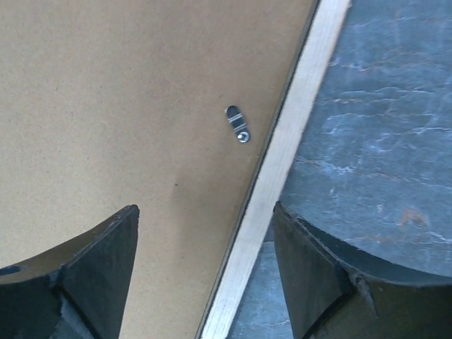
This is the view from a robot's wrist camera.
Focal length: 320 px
> Estimate how far the small metal clip sits to the left or right of the gripper tips. I need it in centimetres. Return JSON. Count right as positive.
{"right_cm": 1.7}
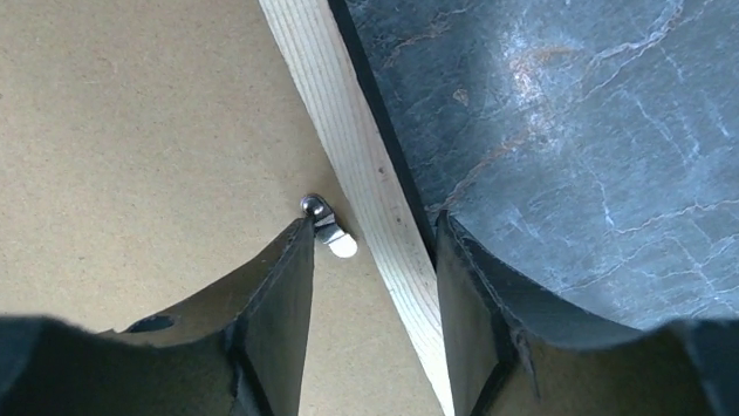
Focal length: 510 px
> Estimate how far the small metal clip sits to the left or right of the gripper tips. I need it in centimetres. Return JSON. Positive means right.
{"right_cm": -1.4}
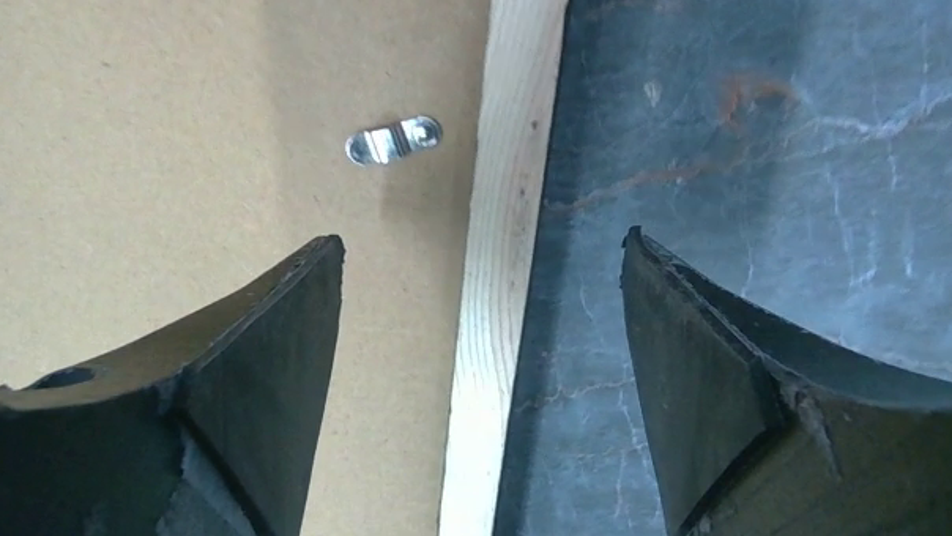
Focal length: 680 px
> Estimate how far the small metal clip sits to the left or right of the gripper tips. I need it in centimetres. Return JSON. Positive means right.
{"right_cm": -2.5}
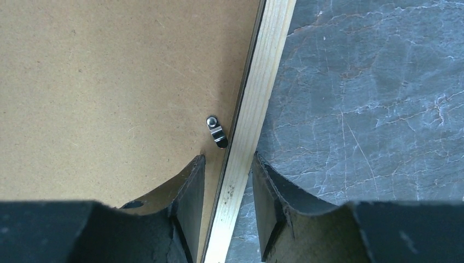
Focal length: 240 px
> Estimate how far the small metal clip sits to the left or right of the gripper tips. I need it in centimetres. Return JSON. Count right as positive.
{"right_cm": -0.6}
